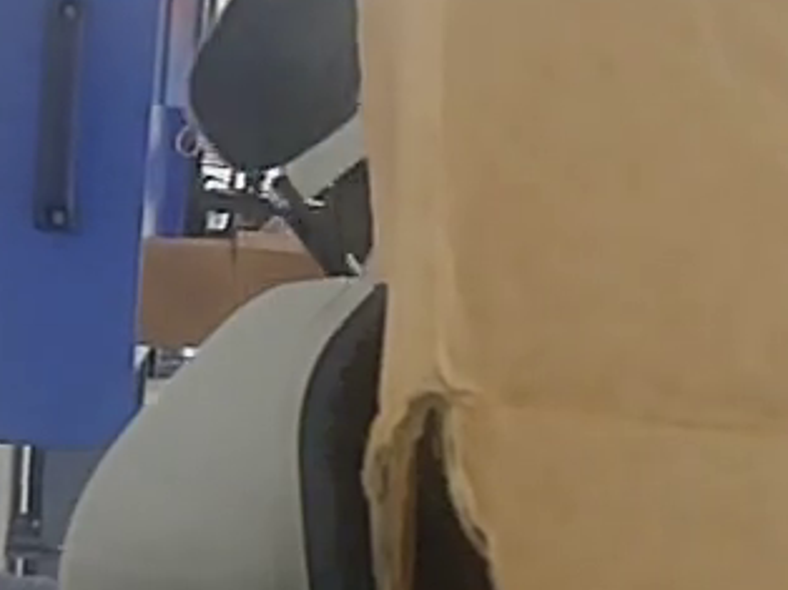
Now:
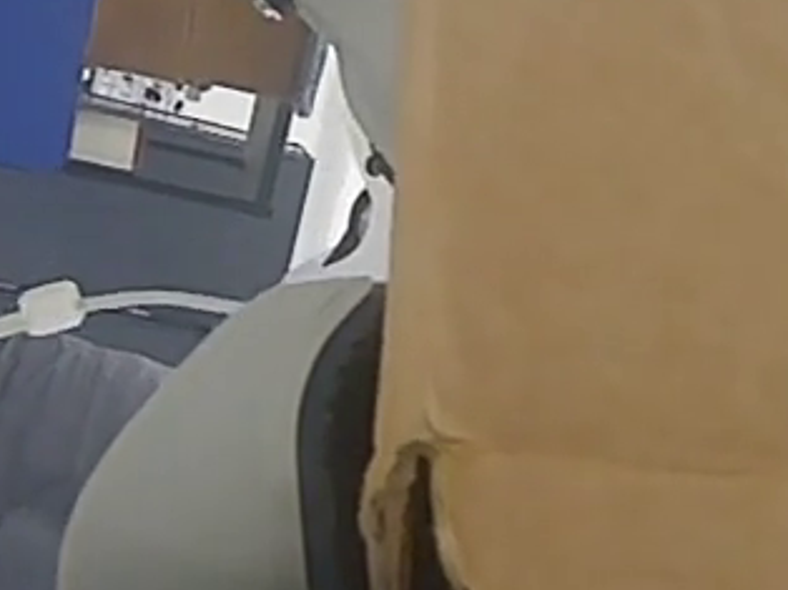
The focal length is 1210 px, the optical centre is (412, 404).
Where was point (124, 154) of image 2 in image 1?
hidden
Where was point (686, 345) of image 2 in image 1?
moved
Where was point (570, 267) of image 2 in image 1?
moved
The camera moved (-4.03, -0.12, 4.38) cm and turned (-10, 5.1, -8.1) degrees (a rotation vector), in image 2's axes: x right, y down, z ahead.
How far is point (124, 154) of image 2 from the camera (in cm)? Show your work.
Same point in image 1: hidden, so can't triangulate
Depth ≈ 214.6 cm
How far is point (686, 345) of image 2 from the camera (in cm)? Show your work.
Same point in image 1: it moved, so can't triangulate
Depth ≈ 8.8 cm
